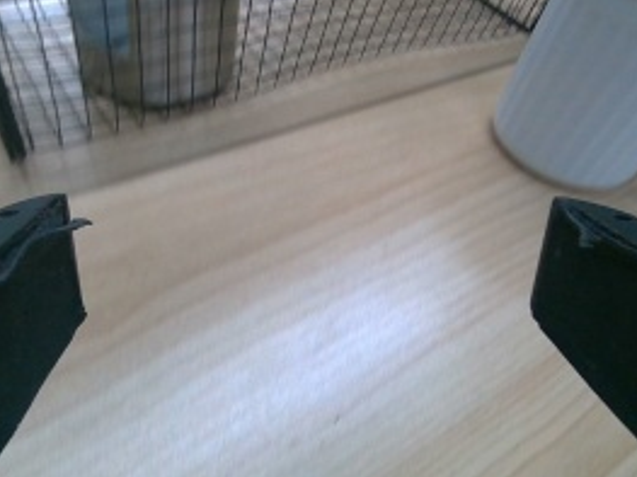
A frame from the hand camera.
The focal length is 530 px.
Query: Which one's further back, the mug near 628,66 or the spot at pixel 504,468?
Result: The mug near 628,66 is deeper.
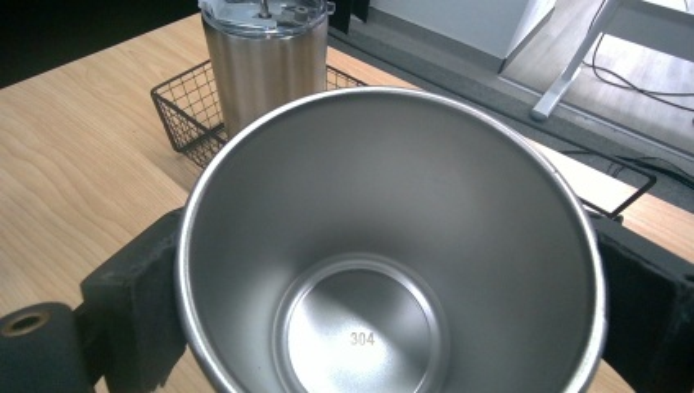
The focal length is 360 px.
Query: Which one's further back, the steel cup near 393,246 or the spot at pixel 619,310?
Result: The steel cup near 393,246 is deeper.
